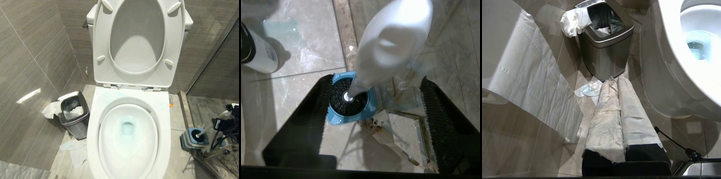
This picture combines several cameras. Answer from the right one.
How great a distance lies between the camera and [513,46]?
0.17m

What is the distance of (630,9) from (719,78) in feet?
2.46

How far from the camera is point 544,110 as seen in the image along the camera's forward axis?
26.2 centimetres

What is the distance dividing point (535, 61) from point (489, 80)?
0.240ft

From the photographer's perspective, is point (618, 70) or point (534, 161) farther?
point (618, 70)

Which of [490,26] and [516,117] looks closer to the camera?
[490,26]

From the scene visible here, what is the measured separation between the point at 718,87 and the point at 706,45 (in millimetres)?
350

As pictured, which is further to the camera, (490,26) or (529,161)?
(529,161)

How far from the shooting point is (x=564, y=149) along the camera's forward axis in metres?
0.71

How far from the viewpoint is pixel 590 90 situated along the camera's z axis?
0.81 m

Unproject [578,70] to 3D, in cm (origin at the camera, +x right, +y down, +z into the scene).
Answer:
(-11.9, -10.2, 87.8)

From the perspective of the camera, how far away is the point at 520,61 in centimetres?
18.2

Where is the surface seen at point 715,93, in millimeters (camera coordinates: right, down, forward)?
(240, 8, 338)

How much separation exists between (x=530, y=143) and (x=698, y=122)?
697 millimetres

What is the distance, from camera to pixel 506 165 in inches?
13.11

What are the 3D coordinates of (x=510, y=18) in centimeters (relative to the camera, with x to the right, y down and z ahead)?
(-9.6, -7.5, 17.2)

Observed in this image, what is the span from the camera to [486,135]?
0.885 ft

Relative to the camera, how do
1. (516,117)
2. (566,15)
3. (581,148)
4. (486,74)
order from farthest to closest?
(581,148) → (566,15) → (516,117) → (486,74)

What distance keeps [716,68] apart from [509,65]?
2.061 feet

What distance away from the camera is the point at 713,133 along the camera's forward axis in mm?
708

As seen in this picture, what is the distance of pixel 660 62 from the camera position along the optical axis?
483 millimetres

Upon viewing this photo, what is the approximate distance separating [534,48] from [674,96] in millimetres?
405

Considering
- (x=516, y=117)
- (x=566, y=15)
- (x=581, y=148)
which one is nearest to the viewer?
(x=516, y=117)
